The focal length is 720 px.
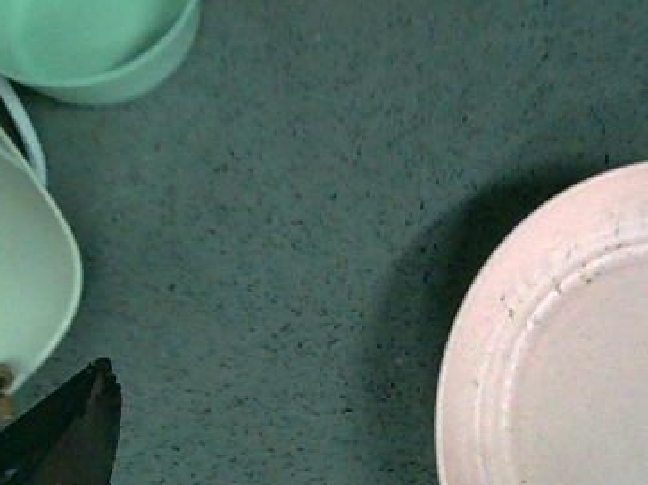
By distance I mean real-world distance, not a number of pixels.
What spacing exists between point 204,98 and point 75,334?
12.8 cm

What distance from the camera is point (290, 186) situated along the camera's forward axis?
341 millimetres

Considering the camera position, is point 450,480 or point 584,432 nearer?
point 450,480

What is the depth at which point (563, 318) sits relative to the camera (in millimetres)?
309

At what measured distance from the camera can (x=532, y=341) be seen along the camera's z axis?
306 mm

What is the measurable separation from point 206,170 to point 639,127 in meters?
0.21

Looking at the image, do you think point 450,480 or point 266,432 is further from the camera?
point 266,432

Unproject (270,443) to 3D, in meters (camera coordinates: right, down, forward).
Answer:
(-0.023, 0.087, 0.309)

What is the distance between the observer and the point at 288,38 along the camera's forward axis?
14.33 inches

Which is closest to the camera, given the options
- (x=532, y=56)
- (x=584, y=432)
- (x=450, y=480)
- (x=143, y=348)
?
(x=450, y=480)

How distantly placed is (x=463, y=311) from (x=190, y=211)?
0.457ft

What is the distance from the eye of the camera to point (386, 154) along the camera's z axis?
34.4cm

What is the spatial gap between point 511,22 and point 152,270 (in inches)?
8.59

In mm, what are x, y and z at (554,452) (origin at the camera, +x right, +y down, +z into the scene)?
(97, 88, 296)

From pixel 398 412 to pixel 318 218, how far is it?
0.10m

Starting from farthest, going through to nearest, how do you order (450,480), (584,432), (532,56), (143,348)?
(532,56) → (143,348) → (584,432) → (450,480)

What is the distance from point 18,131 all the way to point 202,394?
15.5 cm

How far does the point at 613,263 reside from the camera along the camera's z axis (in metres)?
0.31

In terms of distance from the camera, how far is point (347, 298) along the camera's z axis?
0.32 meters

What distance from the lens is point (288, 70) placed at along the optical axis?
35.9 cm

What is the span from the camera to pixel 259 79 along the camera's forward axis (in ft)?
1.17

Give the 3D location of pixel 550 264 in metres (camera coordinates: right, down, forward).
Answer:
(0.099, 0.010, 0.306)

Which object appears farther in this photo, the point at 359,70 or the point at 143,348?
the point at 359,70
